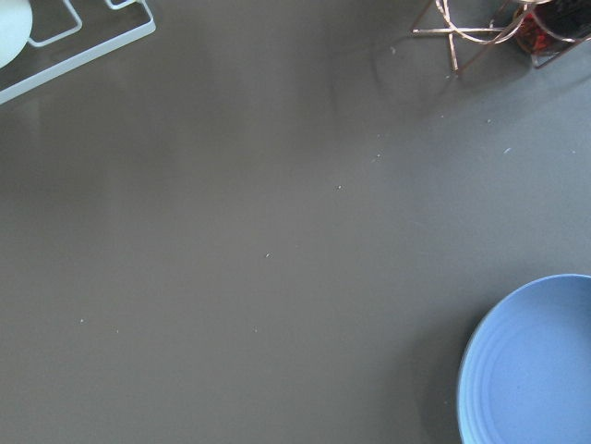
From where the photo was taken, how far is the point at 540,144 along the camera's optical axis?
1.404 feet

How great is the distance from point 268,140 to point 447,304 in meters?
0.22

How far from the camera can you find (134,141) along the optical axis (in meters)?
0.37

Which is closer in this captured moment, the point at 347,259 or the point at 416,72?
the point at 347,259

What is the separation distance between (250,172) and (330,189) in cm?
7.4

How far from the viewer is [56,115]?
36.7 cm

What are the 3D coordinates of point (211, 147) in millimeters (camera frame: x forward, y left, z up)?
(382, 75, 68)

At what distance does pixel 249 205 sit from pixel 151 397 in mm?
179

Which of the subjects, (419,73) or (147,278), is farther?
(419,73)

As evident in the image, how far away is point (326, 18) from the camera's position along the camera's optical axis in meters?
0.41

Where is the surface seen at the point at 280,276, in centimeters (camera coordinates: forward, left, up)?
(37.9, 1.4, -4.5)

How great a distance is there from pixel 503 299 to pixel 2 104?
0.46 metres

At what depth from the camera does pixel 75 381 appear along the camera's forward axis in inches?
13.68

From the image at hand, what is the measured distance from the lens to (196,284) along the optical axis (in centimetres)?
36.8

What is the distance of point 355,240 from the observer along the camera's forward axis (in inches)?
15.42

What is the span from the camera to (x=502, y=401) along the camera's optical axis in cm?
39.4

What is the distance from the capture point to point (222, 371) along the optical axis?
364 mm

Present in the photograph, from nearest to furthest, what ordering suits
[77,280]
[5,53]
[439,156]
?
[5,53]
[77,280]
[439,156]

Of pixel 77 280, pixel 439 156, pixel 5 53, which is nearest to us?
pixel 5 53

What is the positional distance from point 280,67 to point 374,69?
0.297ft

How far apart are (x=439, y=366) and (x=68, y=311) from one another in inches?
12.79

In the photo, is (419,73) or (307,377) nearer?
(307,377)

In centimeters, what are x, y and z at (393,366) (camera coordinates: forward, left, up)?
(38.5, -8.8, -12.7)
